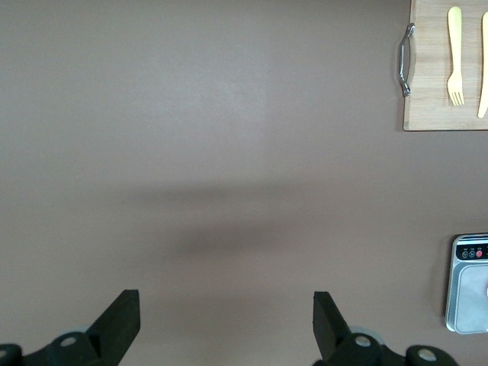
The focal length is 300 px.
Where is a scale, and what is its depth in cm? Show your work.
Pixel: (466, 301)
Edge pixels: (466, 235), (466, 334)
Size in pixels = 334 - 235 = 99 px
Physical size ~ 19.9 cm
Depth = focal length * physical size / size in pixels = 300 * 19.9 / 99 = 60.3 cm
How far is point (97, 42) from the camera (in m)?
0.453
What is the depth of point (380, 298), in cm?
57.9
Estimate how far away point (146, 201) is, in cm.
50.2
